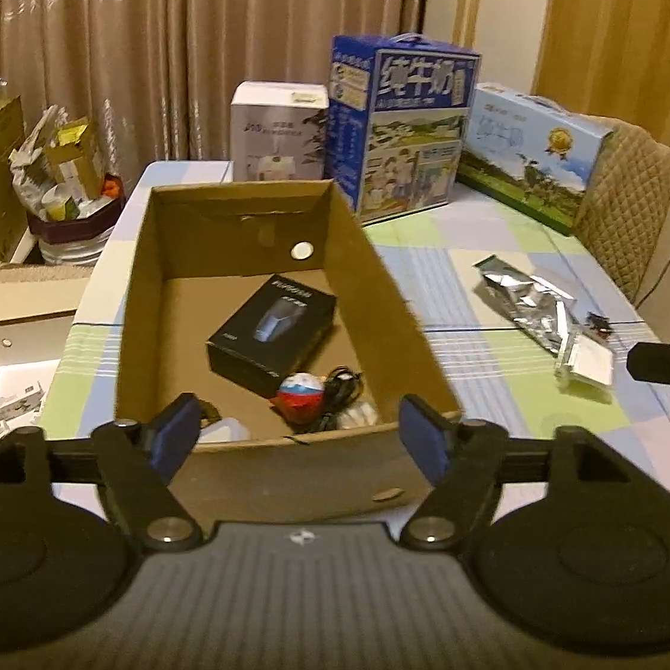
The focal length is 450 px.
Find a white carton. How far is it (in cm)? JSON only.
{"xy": [278, 121], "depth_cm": 59.1}
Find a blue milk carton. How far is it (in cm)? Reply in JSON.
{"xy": [401, 94], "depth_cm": 56.4}
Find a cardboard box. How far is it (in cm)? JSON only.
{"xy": [530, 153], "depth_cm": 70.5}
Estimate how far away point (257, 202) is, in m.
0.50
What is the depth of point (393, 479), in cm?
29.5
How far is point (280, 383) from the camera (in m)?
0.39
